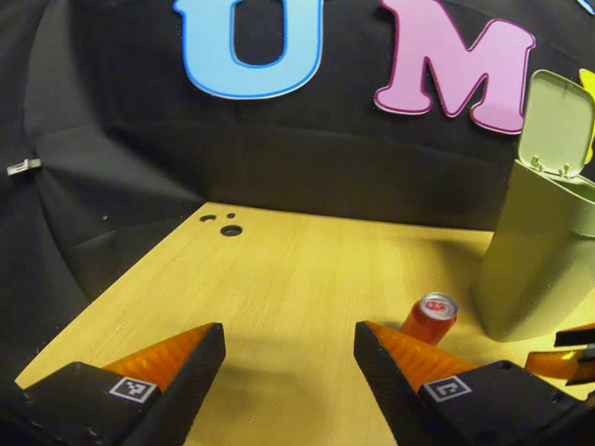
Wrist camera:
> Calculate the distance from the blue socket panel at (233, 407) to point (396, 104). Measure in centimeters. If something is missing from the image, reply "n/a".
n/a
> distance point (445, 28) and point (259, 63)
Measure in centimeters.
About 38.8 cm apart.
